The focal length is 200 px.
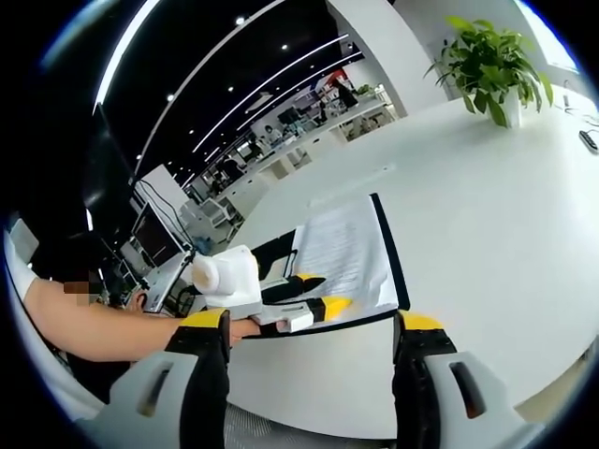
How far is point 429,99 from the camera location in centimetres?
191.4

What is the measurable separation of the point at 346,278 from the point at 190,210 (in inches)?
155.79

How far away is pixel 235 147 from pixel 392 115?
4310 mm

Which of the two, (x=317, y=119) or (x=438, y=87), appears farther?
(x=317, y=119)

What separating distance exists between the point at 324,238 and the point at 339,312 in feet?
0.640

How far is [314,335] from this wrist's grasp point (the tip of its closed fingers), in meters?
0.163

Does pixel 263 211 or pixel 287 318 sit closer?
pixel 287 318

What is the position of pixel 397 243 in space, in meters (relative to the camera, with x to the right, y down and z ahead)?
(0.147, 0.025, 0.301)

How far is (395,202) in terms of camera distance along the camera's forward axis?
1.270 ft

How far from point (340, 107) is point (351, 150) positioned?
13.218 ft

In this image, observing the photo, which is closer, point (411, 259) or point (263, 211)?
point (411, 259)

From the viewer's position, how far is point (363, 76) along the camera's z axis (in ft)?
15.595

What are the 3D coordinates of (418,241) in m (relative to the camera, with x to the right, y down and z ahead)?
(0.175, 0.021, 0.275)

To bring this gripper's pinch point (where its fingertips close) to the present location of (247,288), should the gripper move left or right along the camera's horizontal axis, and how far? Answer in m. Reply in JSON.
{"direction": "left", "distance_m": 0.067}

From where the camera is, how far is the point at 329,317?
0.779ft

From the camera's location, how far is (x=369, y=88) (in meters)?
4.104

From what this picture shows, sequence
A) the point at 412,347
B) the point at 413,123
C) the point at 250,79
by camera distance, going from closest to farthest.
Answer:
the point at 412,347
the point at 413,123
the point at 250,79

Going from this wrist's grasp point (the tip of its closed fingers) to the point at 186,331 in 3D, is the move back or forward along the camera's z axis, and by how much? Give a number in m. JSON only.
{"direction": "back", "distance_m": 0.025}

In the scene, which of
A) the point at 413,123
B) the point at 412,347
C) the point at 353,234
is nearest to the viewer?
the point at 412,347

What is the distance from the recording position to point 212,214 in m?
3.276

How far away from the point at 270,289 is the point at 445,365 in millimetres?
235

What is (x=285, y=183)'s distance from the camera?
1090 mm

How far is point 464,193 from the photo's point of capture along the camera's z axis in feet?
0.902

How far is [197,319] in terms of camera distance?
118mm

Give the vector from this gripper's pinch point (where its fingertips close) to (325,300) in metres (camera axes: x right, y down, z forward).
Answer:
(0.019, 0.033, 0.122)

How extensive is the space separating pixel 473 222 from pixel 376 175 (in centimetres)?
34.0

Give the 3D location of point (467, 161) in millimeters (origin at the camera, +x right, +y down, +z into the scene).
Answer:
(368, -155, 325)
